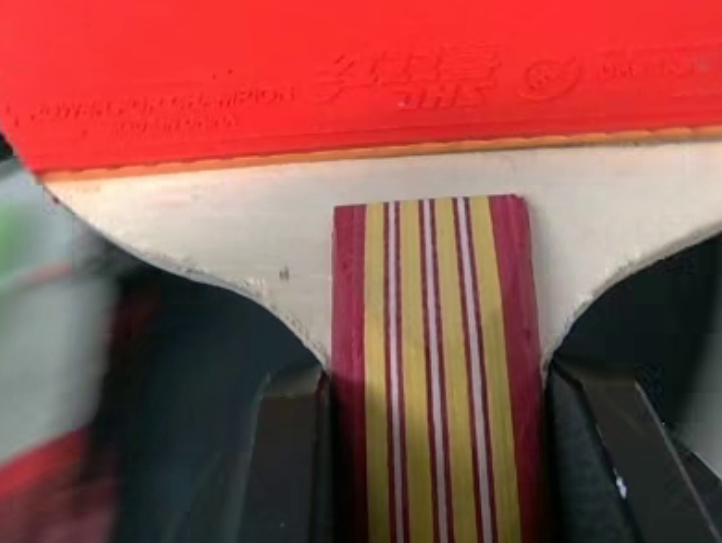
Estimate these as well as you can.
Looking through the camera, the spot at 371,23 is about 0.111 metres away.
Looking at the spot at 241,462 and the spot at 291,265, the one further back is the spot at 291,265.
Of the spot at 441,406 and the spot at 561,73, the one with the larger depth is the spot at 561,73.
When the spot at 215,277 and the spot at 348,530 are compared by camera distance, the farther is the spot at 215,277.
